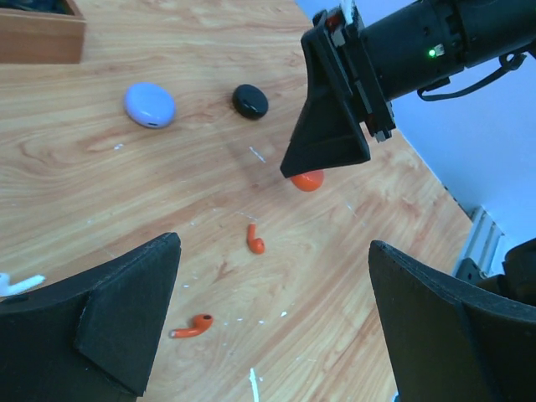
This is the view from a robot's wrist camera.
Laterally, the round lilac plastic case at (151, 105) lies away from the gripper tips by 12cm to the left.
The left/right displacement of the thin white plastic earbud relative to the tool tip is 16cm to the left.
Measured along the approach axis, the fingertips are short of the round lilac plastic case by 19cm.
